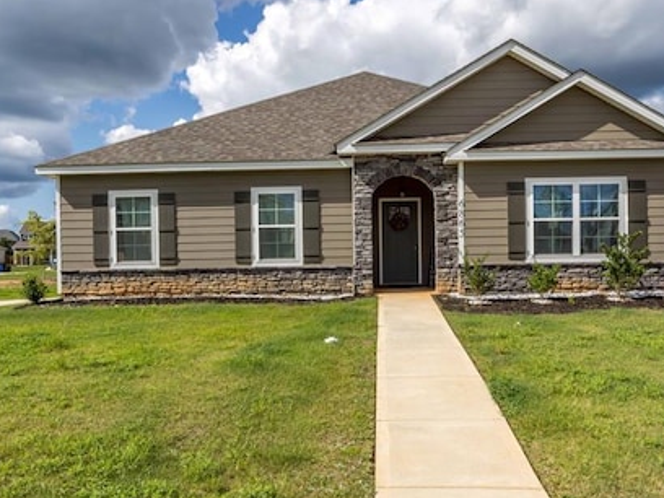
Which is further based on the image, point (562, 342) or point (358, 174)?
point (358, 174)

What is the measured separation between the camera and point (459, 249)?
12123 millimetres

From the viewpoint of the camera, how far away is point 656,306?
34.0 feet

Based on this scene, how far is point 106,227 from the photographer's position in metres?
13.4

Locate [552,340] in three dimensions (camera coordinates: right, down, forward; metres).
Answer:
(2.84, 1.18, 7.42)

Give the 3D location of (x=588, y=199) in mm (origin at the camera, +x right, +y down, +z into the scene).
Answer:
(5276, -1022, 11923)

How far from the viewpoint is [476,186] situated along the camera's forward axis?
1204 centimetres

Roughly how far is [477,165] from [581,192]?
2.21 metres

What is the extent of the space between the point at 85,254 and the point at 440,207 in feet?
26.3

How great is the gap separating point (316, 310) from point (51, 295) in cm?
1044

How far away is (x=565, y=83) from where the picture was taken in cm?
1179

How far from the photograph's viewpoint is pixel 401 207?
14107 mm

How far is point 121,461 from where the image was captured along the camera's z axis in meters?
3.90

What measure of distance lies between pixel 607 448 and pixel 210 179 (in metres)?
10.7

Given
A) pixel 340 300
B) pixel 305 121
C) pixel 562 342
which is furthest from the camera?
pixel 305 121

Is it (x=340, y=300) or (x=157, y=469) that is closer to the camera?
(x=157, y=469)

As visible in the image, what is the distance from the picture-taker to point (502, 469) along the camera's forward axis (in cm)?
383

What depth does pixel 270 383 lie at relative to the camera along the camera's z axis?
5708 mm

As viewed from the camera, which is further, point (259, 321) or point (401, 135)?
point (401, 135)

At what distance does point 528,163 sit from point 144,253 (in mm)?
8605

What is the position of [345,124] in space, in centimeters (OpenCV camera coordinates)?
(36, -309, 1465)

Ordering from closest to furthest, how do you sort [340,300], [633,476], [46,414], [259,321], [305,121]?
1. [633,476]
2. [46,414]
3. [259,321]
4. [340,300]
5. [305,121]

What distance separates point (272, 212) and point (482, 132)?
482 cm
